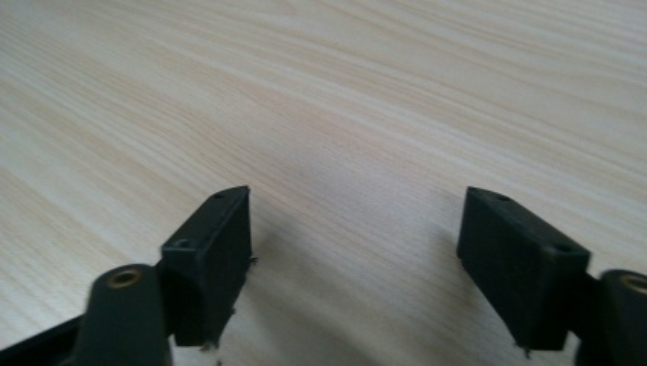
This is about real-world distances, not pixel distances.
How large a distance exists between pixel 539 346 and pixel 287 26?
15.7cm

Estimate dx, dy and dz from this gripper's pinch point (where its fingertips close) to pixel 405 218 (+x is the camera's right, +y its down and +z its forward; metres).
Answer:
(0.020, 0.004, 0.003)

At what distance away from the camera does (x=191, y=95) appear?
0.14m

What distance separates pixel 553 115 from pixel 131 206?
0.547 feet

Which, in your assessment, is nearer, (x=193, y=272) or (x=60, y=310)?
(x=193, y=272)

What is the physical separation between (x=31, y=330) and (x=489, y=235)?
134mm

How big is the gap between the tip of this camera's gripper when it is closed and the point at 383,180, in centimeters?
1.9

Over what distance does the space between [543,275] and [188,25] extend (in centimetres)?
17.7

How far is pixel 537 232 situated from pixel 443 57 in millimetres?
107

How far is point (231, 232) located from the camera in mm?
75

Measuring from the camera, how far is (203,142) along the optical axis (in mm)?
131

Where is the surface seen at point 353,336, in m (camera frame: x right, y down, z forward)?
(0.009, 0.045, 0.098)

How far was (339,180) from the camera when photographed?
4.81 inches

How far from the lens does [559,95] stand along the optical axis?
13.8cm

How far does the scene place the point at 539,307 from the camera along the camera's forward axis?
0.209ft

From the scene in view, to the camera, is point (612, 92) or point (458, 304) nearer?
point (458, 304)

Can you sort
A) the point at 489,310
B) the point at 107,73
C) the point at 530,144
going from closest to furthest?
the point at 489,310 < the point at 530,144 < the point at 107,73

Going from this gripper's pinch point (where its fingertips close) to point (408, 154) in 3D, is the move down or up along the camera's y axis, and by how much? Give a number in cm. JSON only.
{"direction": "up", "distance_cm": 1.9}

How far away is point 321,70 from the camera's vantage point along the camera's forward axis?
0.482 feet

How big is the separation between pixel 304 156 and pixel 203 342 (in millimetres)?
76

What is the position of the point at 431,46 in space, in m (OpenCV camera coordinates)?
(0.050, -0.064, 0.152)

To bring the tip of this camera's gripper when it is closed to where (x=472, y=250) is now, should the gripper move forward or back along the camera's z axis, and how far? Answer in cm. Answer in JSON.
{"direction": "back", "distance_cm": 2.6}

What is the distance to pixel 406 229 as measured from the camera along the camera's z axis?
0.11 meters

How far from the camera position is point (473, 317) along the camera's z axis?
0.10m

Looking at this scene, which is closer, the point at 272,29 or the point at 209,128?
the point at 209,128

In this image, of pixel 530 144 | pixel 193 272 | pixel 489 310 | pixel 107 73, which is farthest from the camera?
pixel 107 73

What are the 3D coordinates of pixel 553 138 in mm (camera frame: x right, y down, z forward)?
(90, -18, 128)
